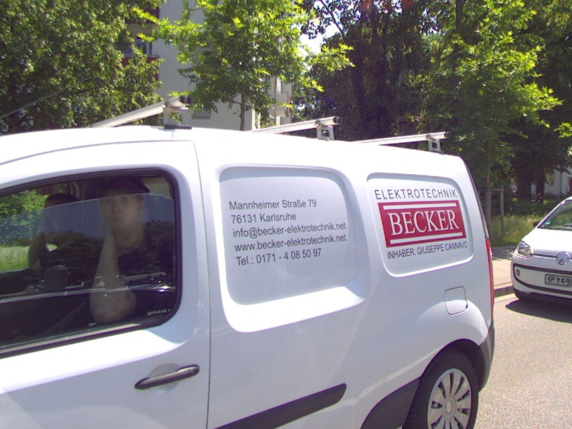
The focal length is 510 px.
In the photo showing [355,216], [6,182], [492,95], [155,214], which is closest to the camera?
[6,182]

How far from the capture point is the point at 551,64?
23973 millimetres

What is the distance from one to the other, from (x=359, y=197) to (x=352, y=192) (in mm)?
49

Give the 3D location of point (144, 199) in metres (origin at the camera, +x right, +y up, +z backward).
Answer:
(-0.55, 0.06, -2.00)

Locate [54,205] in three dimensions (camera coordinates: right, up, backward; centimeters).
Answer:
(-78, 3, -173)

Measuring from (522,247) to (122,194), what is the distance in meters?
6.13

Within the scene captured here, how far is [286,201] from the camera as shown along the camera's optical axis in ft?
7.49

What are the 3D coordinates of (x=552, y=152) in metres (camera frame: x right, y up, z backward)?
(13.02, 2.95, -24.57)

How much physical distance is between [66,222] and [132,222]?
0.33 metres

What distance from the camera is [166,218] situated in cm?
197

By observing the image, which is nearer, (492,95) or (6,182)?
(6,182)

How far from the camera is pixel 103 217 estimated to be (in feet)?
5.68

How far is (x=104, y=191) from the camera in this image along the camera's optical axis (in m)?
2.04

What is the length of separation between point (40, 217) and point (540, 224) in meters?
7.14

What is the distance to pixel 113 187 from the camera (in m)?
2.04

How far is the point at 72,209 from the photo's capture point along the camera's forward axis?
1.65 meters

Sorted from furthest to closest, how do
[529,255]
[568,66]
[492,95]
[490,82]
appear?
1. [568,66]
2. [492,95]
3. [490,82]
4. [529,255]

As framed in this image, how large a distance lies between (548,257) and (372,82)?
10.6 meters

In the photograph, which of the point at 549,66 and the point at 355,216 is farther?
the point at 549,66

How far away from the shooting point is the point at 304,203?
231cm

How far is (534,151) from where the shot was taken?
2747 cm

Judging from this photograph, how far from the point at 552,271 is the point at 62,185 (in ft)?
20.4
